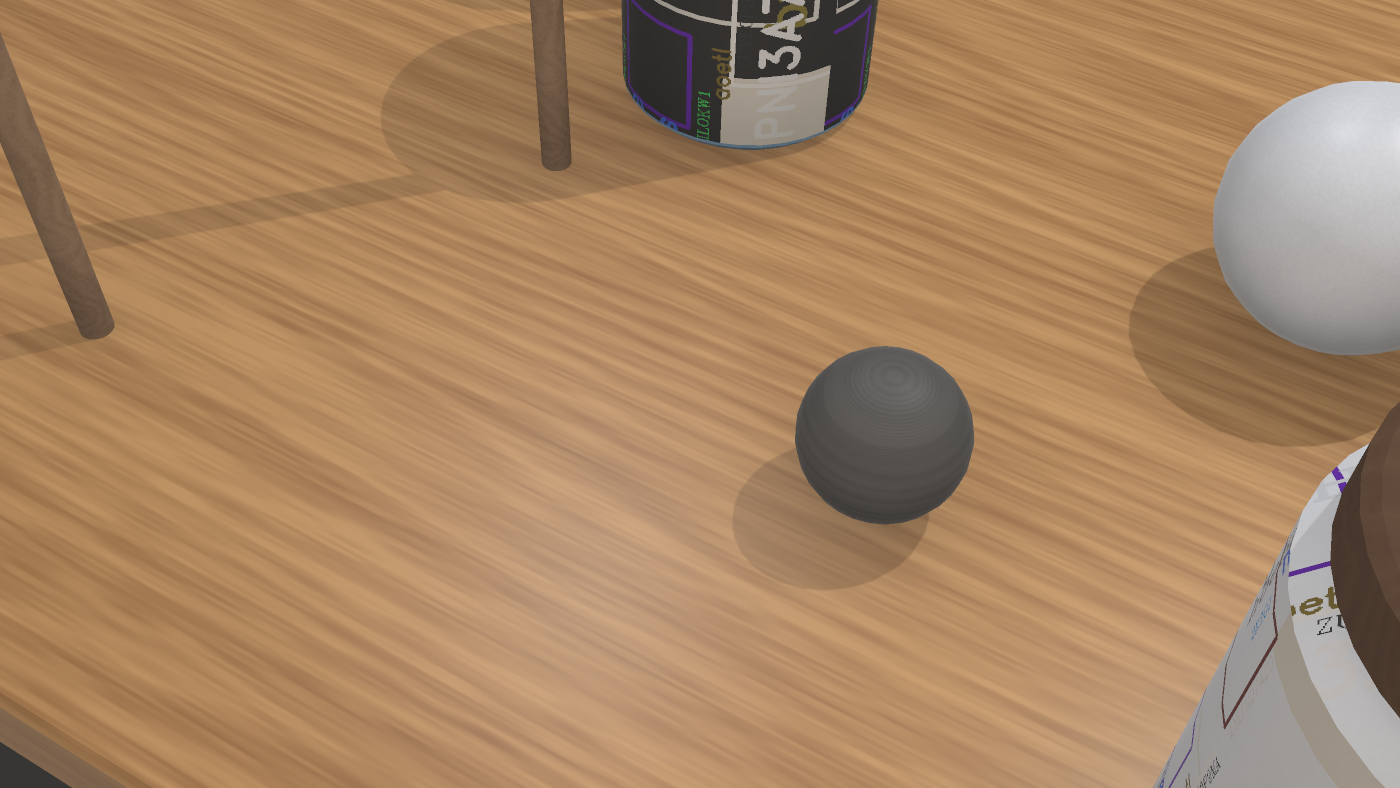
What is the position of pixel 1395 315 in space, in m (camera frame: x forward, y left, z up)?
(0.341, -0.160, 0.018)

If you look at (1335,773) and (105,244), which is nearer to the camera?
(1335,773)

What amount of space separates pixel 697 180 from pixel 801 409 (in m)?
0.113

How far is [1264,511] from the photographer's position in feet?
1.132

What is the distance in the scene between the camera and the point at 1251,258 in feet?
1.158

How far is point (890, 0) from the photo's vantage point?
0.480 m

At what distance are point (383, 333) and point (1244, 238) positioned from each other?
0.698 feet

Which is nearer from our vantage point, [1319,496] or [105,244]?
[1319,496]

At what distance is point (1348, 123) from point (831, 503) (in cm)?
14.8

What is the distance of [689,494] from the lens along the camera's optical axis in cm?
34.5

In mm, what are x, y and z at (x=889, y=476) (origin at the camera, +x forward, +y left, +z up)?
(314, -40, -17)

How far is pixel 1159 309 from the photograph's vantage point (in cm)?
38.9

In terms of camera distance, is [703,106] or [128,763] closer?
[128,763]

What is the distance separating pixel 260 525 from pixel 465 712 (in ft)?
0.228

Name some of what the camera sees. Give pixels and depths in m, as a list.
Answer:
- ball (884, 435): 0.312 m

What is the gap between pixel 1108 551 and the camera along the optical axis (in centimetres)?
33.7

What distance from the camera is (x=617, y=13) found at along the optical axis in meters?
0.472

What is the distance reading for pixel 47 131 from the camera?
1.401ft
